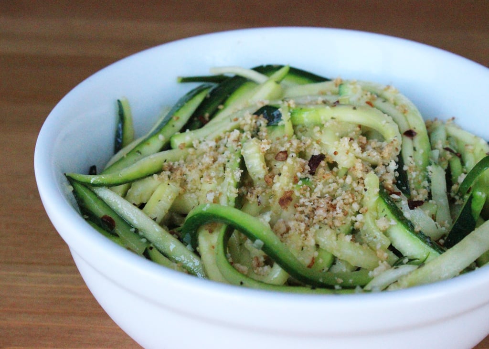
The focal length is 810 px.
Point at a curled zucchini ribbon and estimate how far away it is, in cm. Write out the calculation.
Pixel: (270, 245)
Endpoints: (192, 209), (364, 284)
Span in pixels = √((364 − 192)² + (284 − 209)²) = 188 px
Actual span ≈ 5.8 cm
Distance from the camera = focal length × actual span / span in pixels = 810 × 5.8 / 188 = 25.0 cm
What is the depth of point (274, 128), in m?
0.299
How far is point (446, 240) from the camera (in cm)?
27.2
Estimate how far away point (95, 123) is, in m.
0.320
